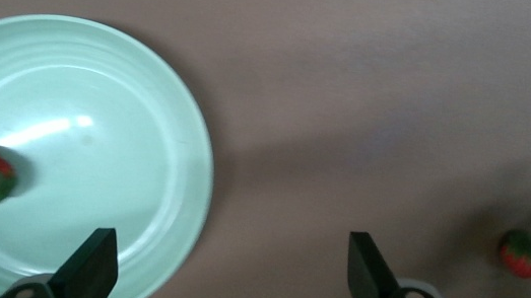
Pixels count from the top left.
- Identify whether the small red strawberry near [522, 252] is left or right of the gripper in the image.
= right
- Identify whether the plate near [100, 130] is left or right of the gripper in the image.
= left
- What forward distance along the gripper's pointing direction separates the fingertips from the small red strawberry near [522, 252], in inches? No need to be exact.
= 5
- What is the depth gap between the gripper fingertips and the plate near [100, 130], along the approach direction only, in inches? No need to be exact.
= 4
